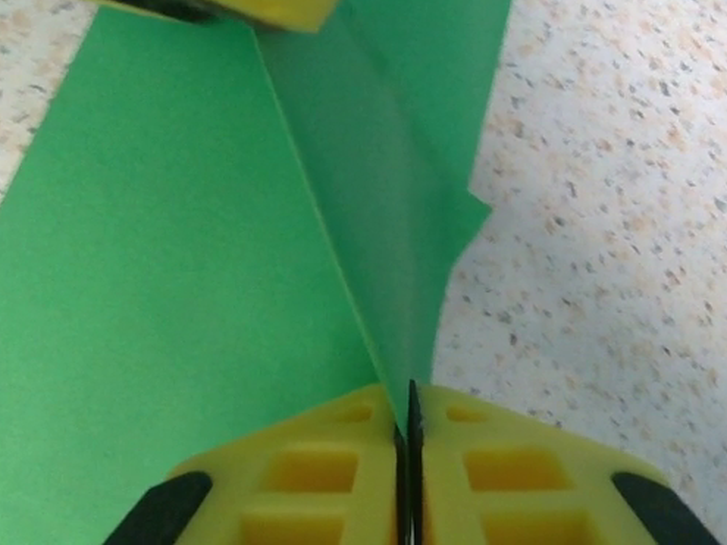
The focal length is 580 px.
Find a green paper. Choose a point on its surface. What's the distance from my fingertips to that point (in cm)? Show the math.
Where the fingertips would meet: pixel (408, 411), depth ~ 9.3 cm
Green paper: pixel (237, 215), depth ~ 13.3 cm
Ahead = object depth - fingertip depth = 13.3 - 9.3 = 4.0 cm
Right of the fingertips ~ -3.9 cm
Down from the fingertips ~ -3.1 cm
Distance = sqrt(ahead**2 + right**2 + down**2) = sqrt(4.0**2 + (-3.9)**2 + (-3.1)**2) = 6.4 cm
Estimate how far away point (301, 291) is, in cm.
13.3
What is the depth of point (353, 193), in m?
0.123
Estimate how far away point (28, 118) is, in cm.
12.6
